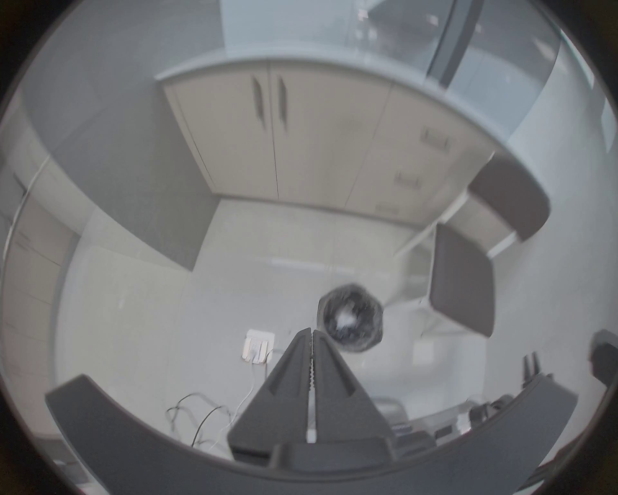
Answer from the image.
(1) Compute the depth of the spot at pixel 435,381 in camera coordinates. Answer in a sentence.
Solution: The spot at pixel 435,381 lies at roughly 67.1 centimetres from the camera.
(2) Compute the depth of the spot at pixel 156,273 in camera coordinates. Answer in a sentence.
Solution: The spot at pixel 156,273 lies at roughly 77.1 centimetres from the camera.
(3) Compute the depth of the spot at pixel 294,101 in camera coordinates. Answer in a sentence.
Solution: The spot at pixel 294,101 lies at roughly 43.6 centimetres from the camera.
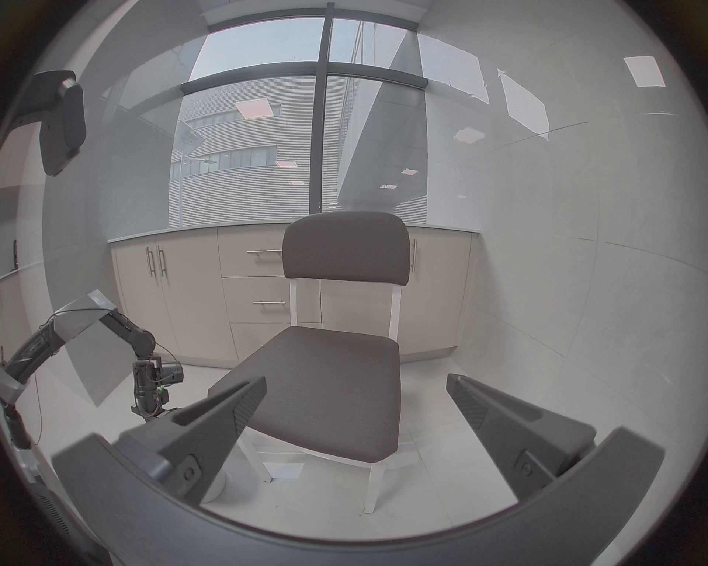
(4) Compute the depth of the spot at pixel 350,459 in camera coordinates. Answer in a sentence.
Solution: The spot at pixel 350,459 lies at roughly 22.5 centimetres from the camera.
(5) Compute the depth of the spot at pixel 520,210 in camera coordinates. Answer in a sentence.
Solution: The spot at pixel 520,210 lies at roughly 59.3 centimetres from the camera.
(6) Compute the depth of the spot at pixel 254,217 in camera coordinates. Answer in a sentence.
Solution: The spot at pixel 254,217 lies at roughly 115.2 centimetres from the camera.
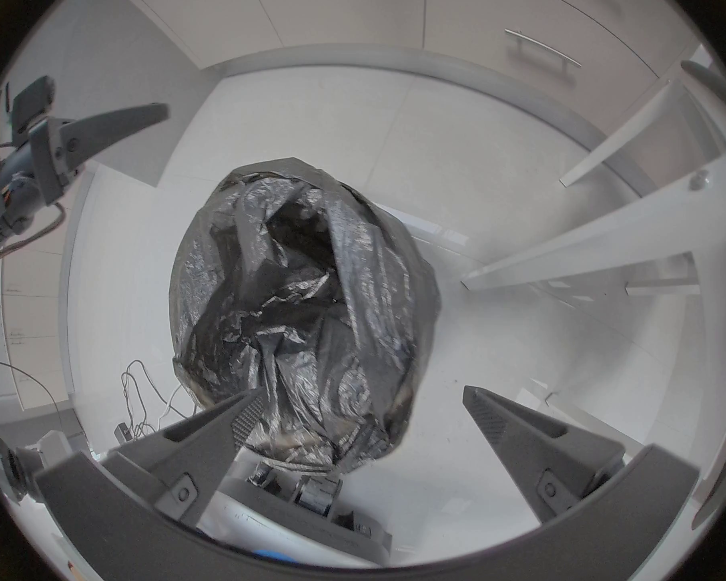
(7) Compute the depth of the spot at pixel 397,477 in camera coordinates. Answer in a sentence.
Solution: The spot at pixel 397,477 lies at roughly 36.6 centimetres from the camera.
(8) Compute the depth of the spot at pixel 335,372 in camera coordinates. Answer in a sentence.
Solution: The spot at pixel 335,372 lies at roughly 13.9 centimetres from the camera.
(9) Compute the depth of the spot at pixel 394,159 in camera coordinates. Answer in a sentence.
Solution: The spot at pixel 394,159 lies at roughly 38.2 centimetres from the camera.
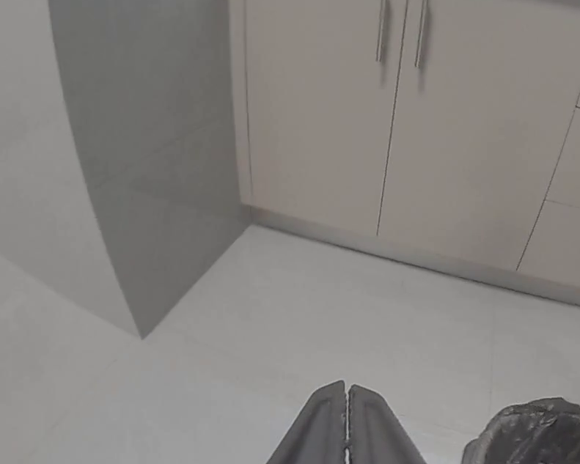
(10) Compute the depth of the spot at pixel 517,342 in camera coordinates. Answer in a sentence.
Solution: The spot at pixel 517,342 lies at roughly 81.9 centimetres from the camera.
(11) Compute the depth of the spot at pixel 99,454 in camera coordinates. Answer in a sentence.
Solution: The spot at pixel 99,454 lies at roughly 64.8 centimetres from the camera.
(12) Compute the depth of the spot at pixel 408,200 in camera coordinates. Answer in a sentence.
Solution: The spot at pixel 408,200 lies at roughly 89.0 centimetres from the camera.
